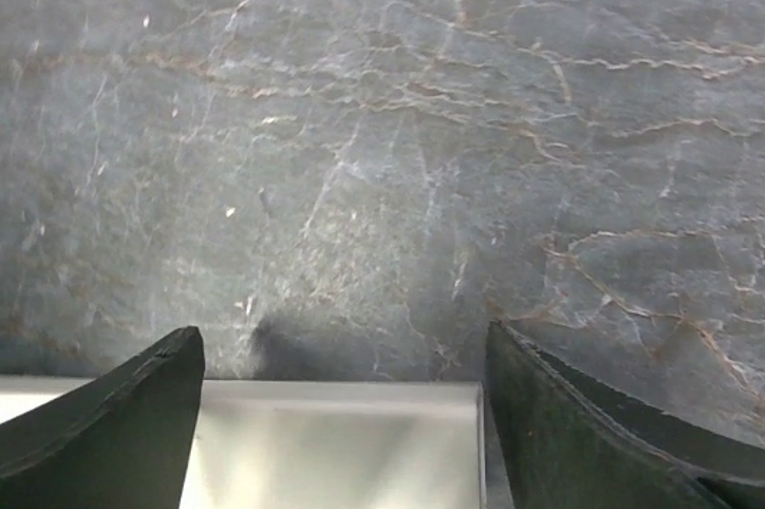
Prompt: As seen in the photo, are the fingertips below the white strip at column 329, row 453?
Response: No.

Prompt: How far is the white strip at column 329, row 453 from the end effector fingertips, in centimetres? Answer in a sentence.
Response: Measured at the fingertips, my distance to the white strip at column 329, row 453 is 2.7 cm.

